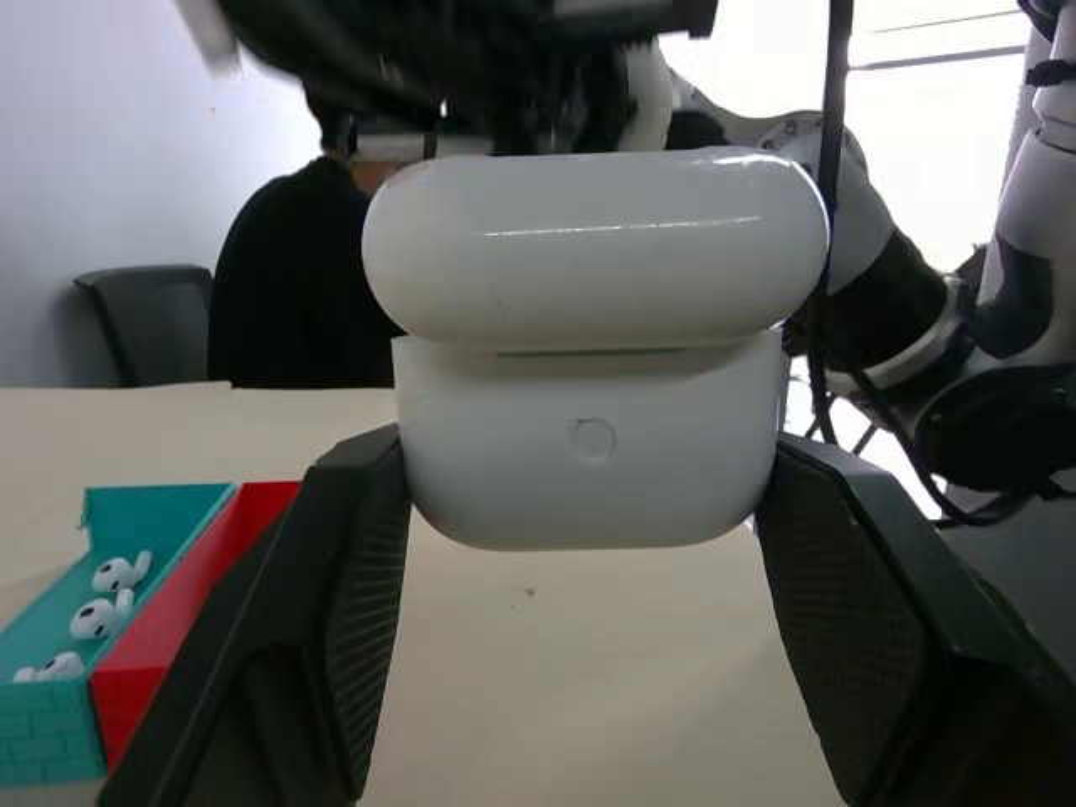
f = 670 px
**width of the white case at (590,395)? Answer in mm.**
49 millimetres

